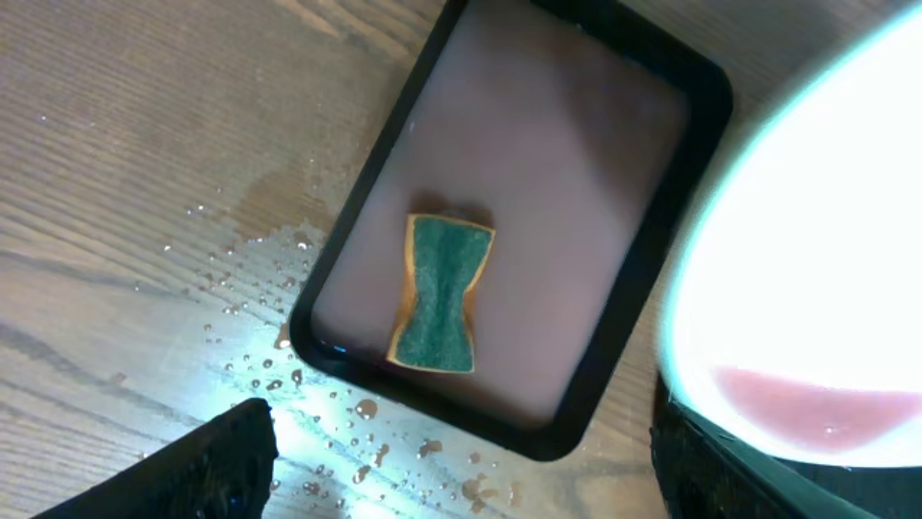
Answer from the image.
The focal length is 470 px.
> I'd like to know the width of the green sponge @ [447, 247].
about 4.4 centimetres
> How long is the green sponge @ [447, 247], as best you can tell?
about 9.1 centimetres
